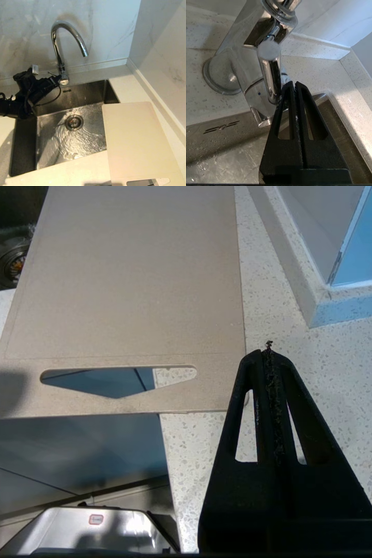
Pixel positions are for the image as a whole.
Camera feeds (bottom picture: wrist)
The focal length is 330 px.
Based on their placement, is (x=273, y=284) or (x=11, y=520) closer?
(x=273, y=284)

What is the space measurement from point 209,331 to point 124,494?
0.94 metres

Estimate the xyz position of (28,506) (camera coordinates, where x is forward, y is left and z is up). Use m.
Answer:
(1.039, 0.453, -0.392)

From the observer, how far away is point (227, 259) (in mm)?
394

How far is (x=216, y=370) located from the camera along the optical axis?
331mm

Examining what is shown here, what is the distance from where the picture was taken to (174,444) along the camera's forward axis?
30.4 centimetres

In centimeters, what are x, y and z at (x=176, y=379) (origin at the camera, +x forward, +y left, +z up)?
(33.5, 0.8, -0.8)

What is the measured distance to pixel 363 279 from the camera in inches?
12.15

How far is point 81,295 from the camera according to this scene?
38.8 centimetres

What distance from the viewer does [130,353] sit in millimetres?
349

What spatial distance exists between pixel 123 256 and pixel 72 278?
64 mm

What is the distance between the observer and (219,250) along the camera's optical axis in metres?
0.40

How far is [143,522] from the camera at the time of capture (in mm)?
868

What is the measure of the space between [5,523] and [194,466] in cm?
109.7

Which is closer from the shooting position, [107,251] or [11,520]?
[107,251]

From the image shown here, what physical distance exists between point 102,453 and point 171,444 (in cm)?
45.1
